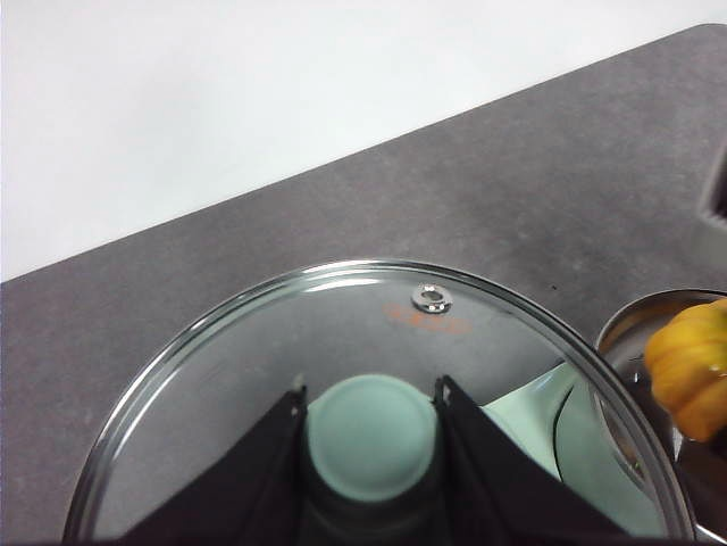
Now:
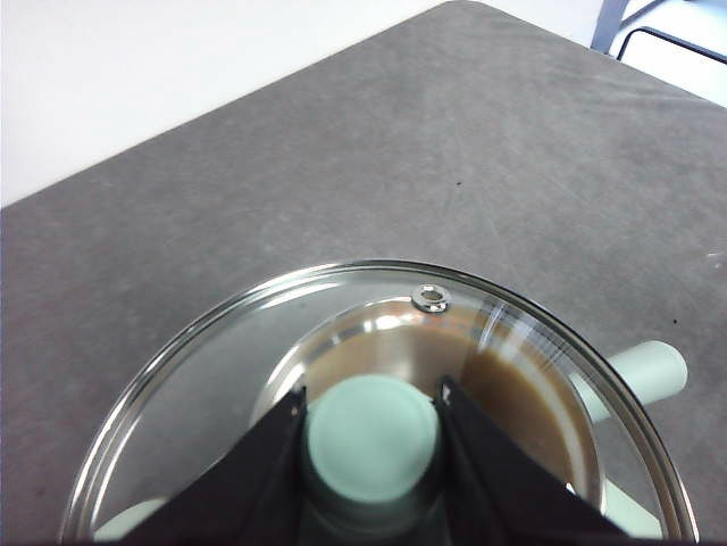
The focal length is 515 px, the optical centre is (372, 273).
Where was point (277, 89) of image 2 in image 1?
[530, 96]
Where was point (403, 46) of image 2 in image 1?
[655, 65]
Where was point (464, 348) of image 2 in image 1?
moved
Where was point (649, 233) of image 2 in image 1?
out of view
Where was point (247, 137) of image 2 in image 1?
[503, 136]
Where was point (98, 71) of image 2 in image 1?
[402, 69]
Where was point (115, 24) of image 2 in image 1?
[425, 32]
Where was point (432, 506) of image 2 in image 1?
on the gripper
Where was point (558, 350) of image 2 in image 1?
moved
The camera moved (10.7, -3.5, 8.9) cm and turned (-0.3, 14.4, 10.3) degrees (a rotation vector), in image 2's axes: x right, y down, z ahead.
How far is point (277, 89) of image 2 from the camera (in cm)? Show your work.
In image 1: (530, 96)
Lens distortion: small
With the camera's turn undone = (530, 96) rotated by (0.3, -14.4, -10.3) degrees = (364, 86)
Parallax in x = 364 − 277 = 87 px
Pixels from centre = 364 − 372 = -8 px
Depth = (focal length × move right − pixels from centre × move ahead) / parallax = (515 × 10.7 − (-8) × 8.9) / 87 = (5510.5 − (-71.2)) / 87 = 5581.7 / 87 = 64.2 cm
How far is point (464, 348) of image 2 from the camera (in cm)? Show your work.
In image 1: it moved, so can't triangulate
Depth by eye ≈ 16.0 cm
